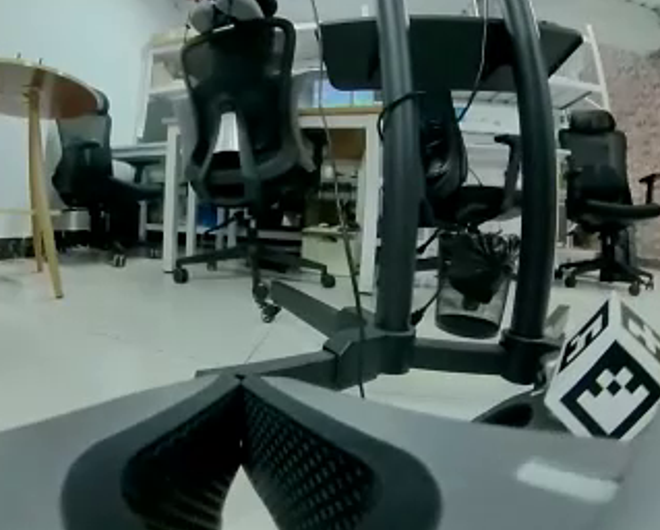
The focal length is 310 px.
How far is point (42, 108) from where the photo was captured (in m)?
0.748

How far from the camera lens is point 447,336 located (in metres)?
0.898

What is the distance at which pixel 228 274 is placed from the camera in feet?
4.902

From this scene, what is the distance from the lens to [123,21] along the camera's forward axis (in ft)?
5.394

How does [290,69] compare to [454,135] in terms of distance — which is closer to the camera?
[290,69]

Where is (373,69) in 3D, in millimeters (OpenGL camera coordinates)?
(105, 382, -567)

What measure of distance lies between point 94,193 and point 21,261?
53.9 centimetres

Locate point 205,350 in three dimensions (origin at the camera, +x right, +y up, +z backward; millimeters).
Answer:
(-247, -184, -604)

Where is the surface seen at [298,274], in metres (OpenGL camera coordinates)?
(-0.155, -0.049, -1.604)

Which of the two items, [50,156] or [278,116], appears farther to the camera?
[50,156]

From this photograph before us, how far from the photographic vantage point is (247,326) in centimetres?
79.4

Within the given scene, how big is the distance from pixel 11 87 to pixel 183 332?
0.977m

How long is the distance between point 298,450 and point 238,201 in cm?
108.6

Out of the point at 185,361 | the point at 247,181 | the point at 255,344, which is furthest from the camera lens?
the point at 247,181

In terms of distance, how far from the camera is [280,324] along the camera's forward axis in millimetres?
842

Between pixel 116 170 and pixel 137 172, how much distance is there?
0.180m

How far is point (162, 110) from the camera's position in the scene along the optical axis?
6.809 ft

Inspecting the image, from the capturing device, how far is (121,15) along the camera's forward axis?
1596 mm

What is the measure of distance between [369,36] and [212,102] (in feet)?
2.813

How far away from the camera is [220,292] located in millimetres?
1097

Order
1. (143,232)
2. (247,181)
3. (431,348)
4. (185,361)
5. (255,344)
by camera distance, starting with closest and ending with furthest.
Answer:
(431,348) → (185,361) → (255,344) → (247,181) → (143,232)

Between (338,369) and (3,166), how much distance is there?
5.911ft

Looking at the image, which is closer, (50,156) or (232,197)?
(232,197)
